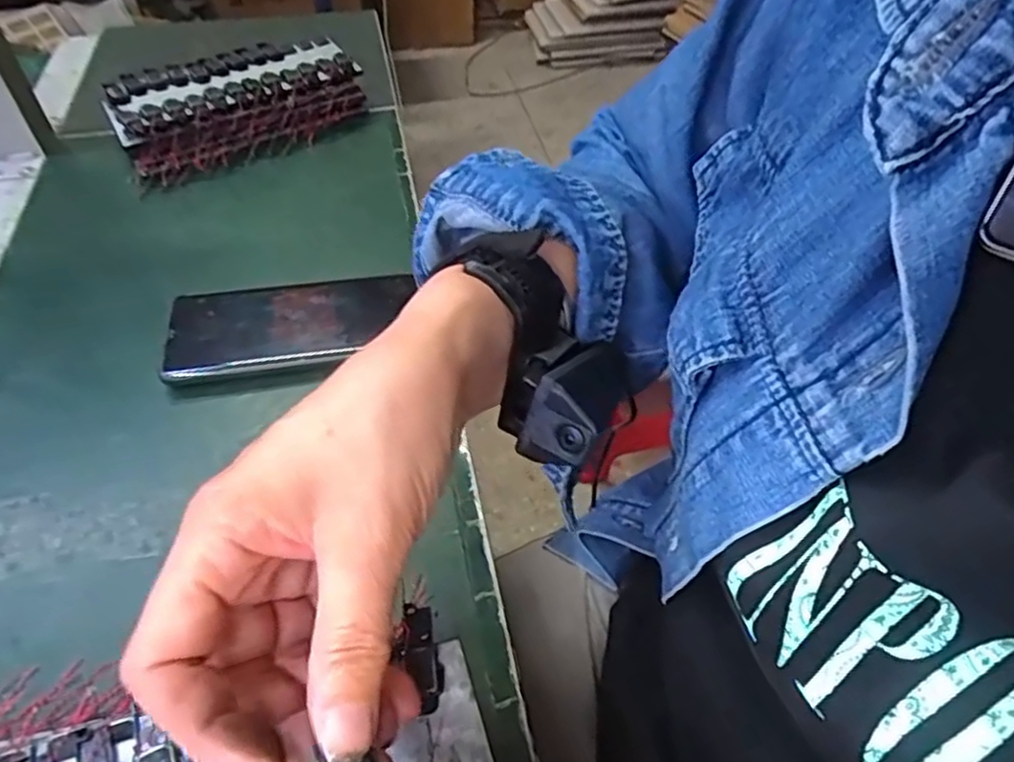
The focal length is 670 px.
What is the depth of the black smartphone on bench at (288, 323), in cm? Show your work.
Edge pixels: (165, 339), (397, 315)
Actual size ≈ 15.0 cm
Size in the image = √((397 − 165)² + (339 − 315)²) = 233 px
Depth = focal length × actual size / size in the image = 670 × 15.0 / 233 = 43.1 cm
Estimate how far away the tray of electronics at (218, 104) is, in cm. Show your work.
Edge pixels: (119, 140), (361, 67)
Actual size ≈ 22.6 cm
Size in the image = √((361 − 119)² + (140 − 67)²) = 253 px
Depth = focal length × actual size / size in the image = 670 × 22.6 / 253 = 59.8 cm
